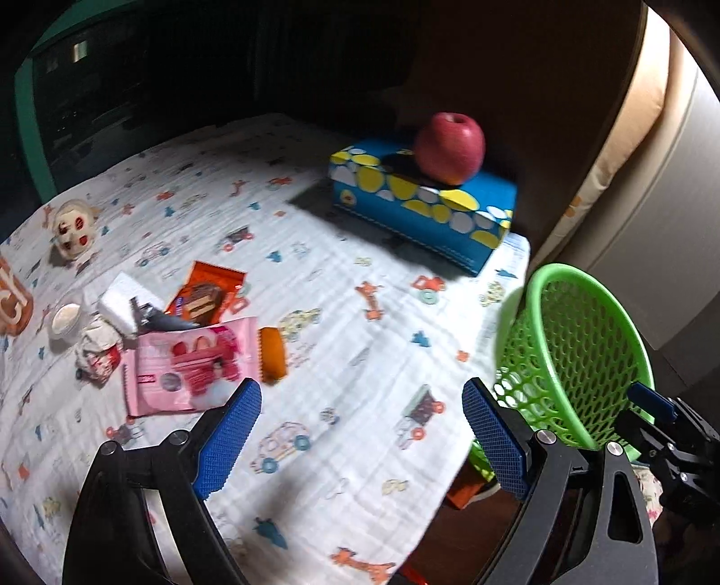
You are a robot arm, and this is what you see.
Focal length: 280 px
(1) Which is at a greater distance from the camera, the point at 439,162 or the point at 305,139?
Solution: the point at 305,139
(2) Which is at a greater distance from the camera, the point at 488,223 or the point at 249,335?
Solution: the point at 488,223
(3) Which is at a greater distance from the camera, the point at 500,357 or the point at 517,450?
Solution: the point at 500,357
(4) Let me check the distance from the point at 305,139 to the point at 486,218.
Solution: 0.455 m
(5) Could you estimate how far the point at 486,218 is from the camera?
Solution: 0.258 m
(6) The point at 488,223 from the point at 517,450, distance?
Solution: 0.250 m
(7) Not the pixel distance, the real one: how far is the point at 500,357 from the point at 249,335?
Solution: 0.236 m
